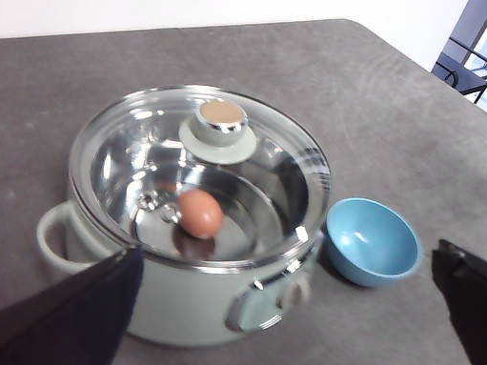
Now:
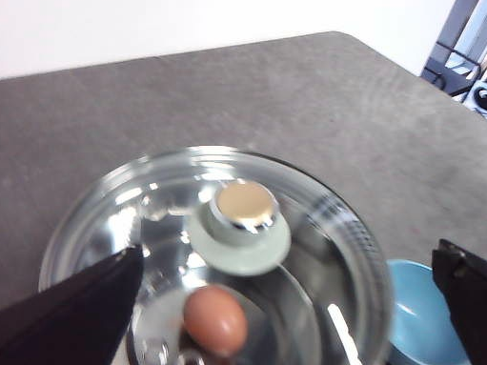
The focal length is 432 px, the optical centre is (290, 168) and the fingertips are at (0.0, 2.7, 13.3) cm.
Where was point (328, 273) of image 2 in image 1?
[292, 191]
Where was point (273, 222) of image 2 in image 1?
[241, 128]
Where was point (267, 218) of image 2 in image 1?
[237, 124]
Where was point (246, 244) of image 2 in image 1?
[220, 143]
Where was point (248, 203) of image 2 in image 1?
[224, 115]
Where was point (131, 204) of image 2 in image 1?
[141, 122]
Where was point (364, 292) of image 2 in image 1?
[314, 198]
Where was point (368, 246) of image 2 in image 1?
[325, 168]
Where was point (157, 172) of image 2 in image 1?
[164, 102]
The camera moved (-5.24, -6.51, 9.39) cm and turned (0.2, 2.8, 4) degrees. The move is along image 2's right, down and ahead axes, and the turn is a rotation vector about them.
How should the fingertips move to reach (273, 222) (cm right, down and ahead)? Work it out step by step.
In image 1: (241, 128)
Lens distortion: small
With the camera's turn undone = (241, 128) rotated by (-0.2, -2.8, -4) degrees = (217, 134)
Parallax in y = 134 - 222 = -88 px
Pixels from centre = 134 - 168 = -34 px
Depth = (focal length · move down - pixels from centre · move ahead) / parallax = (432 · (-6.51) - (-34) · 9.39) / (-88) = (-2812.32 - (-319.26)) / (-88) = -2493.06 / (-88) = 28.3 cm
Right of the camera = (x - centre x) · depth / focal length = (273 - 290) · 28.3 / 432 = -1.1 cm
Down from the camera = (y - centre y) · depth / focal length = (222 - 168) · 28.3 / 432 = 3.5 cm
From the fingertips = (right, down, depth) - fingertips = (-1.1, 3.5, 28.3) - (0.0, 2.7, 13.3) = (-1.1, 0.8, 15.0) cm
If I closed now, would that point be between the fingertips? no
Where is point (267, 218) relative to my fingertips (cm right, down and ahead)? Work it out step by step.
In image 1: (237, 124)
Lens distortion: small
With the camera's turn undone = (237, 124) rotated by (-0.2, -2.8, -4) degrees = (213, 130)
Parallax in y = 130 - 218 = -88 px
Pixels from centre = 130 - 168 = -38 px
Depth = (focal length · move down - pixels from centre · move ahead) / parallax = (432 · (-6.51) - (-38) · 9.39) / (-88) = (-2812.32 - (-356.82)) / (-88) = -2455.5 / (-88) = 27.9 cm
Right of the camera = (x - centre x) · depth / focal length = (267 - 290) · 27.9 / 432 = -1.5 cm
Down from the camera = (y - centre y) · depth / focal length = (218 - 168) · 27.9 / 432 = 3.2 cm
From the fingertips = (right, down, depth) - fingertips = (-1.5, 3.2, 27.9) - (0.0, 2.7, 13.3) = (-1.5, 0.5, 14.6) cm
If I closed now, would that point be between the fingertips? no
